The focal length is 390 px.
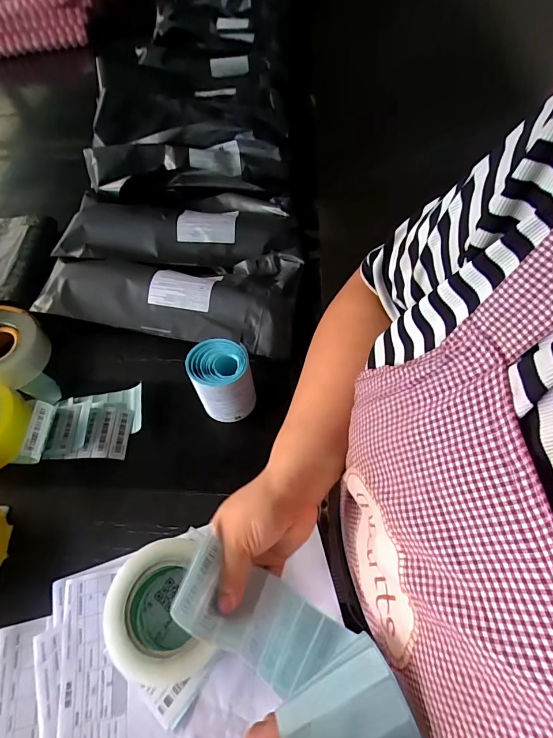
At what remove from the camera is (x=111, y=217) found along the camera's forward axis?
0.70 m

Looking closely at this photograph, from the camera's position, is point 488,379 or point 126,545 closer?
point 488,379

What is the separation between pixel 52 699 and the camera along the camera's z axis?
1.302 ft

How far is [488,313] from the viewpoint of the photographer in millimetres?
215

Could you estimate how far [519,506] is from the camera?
190 mm

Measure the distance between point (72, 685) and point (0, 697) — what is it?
75mm

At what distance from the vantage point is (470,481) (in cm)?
21.1

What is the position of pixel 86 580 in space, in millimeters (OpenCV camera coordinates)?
(-218, 241, 449)

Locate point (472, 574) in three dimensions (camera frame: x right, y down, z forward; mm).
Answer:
(103, 108, 205)

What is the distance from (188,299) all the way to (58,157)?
728 mm

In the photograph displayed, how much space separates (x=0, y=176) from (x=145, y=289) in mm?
683

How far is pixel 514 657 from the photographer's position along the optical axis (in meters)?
0.18

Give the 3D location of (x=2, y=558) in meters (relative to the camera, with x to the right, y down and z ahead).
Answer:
(-0.327, 0.226, 0.469)

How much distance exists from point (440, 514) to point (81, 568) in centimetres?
42.5

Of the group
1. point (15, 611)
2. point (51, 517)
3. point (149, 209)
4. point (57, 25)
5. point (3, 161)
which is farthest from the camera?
point (57, 25)

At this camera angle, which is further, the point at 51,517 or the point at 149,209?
the point at 149,209

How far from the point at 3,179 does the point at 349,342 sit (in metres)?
1.08

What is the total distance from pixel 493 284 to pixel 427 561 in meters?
0.16

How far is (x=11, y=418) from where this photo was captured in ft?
1.79

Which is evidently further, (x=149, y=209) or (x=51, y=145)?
(x=51, y=145)

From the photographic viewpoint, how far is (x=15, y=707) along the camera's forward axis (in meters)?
0.40

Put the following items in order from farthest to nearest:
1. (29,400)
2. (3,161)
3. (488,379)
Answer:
(3,161) → (29,400) → (488,379)

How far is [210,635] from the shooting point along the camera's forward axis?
1.014ft
